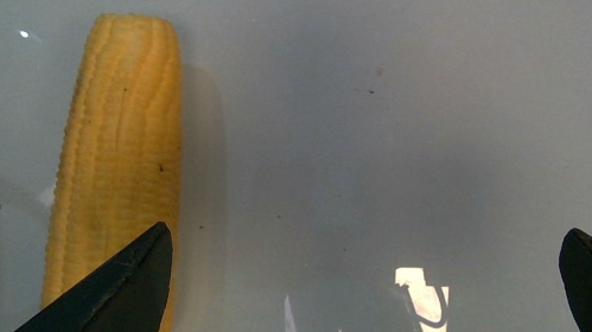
Prompt: What's the distance from the claw tips to the corn?
(A) 305mm (B) 128mm (C) 83mm (D) 197mm
Response: B

